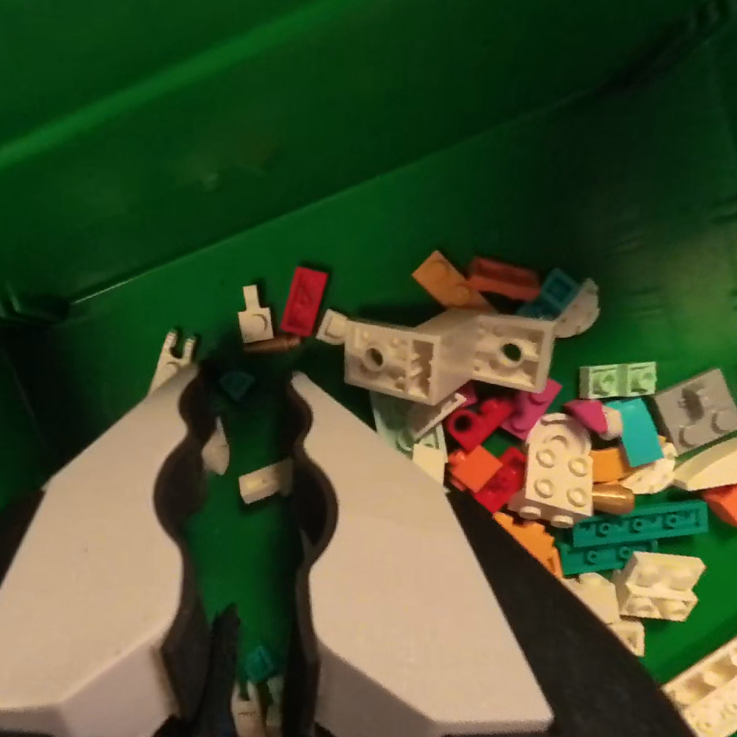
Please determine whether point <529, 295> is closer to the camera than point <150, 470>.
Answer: No
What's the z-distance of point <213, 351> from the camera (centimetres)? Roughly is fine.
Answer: 15
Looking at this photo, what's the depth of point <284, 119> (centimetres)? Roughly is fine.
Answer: 10
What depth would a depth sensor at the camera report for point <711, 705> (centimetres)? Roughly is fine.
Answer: 17
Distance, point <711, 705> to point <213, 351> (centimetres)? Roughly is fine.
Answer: 16
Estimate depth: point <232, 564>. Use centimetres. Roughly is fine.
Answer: 15
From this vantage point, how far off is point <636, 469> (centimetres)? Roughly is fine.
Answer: 16
